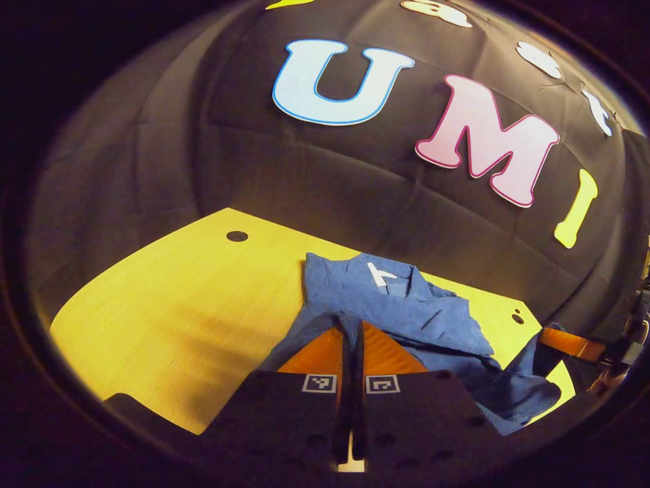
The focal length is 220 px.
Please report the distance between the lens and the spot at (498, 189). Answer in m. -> 0.391 meters
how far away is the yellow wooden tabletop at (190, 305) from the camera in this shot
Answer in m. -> 0.280 meters
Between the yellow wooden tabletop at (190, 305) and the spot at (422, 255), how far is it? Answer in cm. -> 55.7 centimeters
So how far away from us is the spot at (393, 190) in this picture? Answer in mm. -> 481 millimeters
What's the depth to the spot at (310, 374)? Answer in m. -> 0.076 meters
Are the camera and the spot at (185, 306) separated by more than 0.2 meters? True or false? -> True
